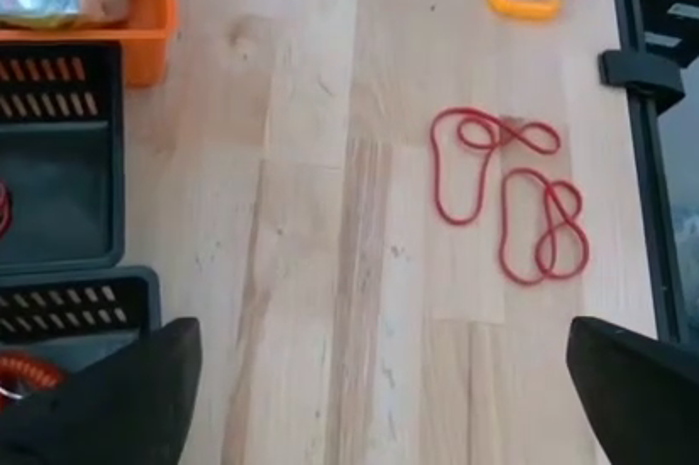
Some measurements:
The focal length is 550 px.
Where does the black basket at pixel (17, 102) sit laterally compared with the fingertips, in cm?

Left 17.0 centimetres

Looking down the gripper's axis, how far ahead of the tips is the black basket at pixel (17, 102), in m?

Around 0.185 metres

